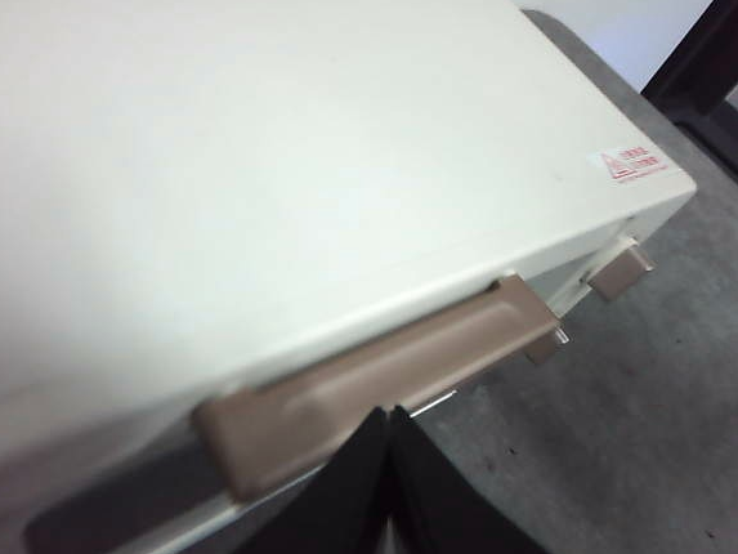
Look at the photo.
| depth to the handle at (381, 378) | 0.18 meters |
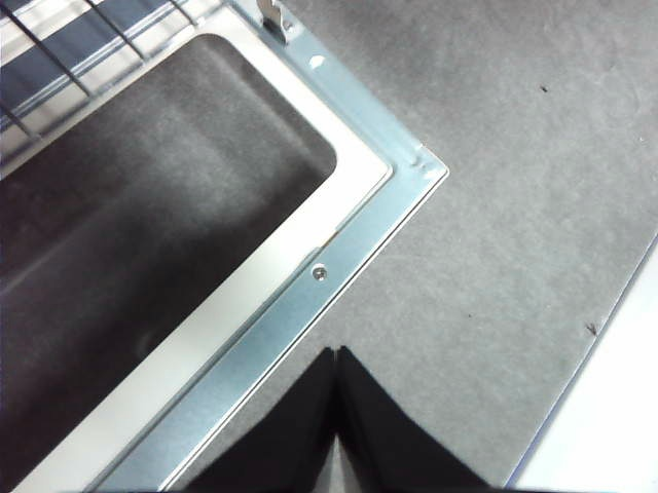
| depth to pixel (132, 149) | 0.24 meters |
